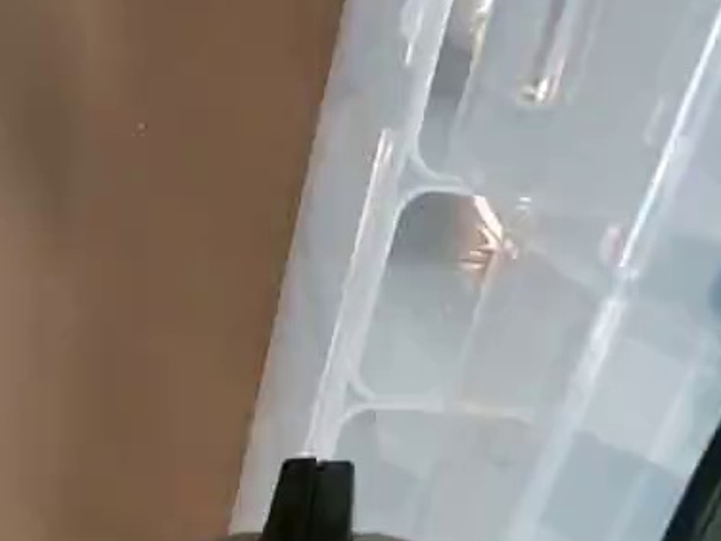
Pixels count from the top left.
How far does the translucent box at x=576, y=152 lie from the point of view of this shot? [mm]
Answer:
roughly 264 mm
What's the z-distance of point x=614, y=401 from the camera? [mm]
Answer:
roughly 318 mm
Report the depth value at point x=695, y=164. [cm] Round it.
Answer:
roughly 28 cm
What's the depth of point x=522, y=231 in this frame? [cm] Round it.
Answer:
roughly 27 cm
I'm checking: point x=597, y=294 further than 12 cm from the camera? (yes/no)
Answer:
yes
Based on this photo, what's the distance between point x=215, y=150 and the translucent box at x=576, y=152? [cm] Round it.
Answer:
roughly 13 cm
